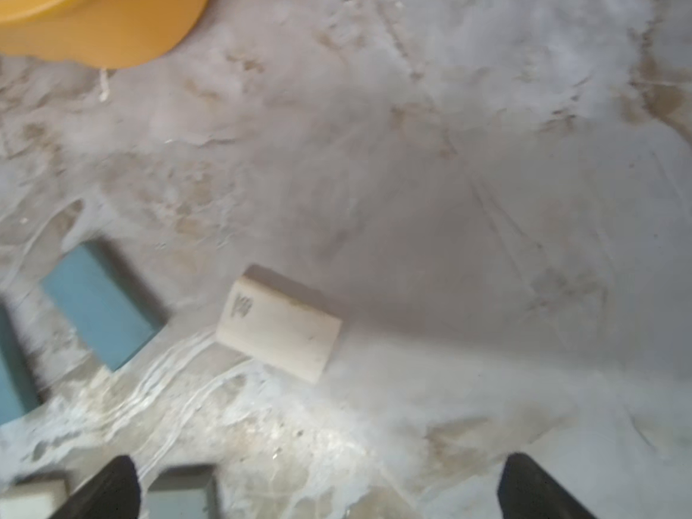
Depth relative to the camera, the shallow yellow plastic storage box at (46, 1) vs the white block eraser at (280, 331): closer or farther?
closer
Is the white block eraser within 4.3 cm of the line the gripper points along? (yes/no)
Yes.
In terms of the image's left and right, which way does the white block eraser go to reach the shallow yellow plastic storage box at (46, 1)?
left
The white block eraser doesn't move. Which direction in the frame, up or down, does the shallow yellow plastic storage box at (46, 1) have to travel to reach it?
down
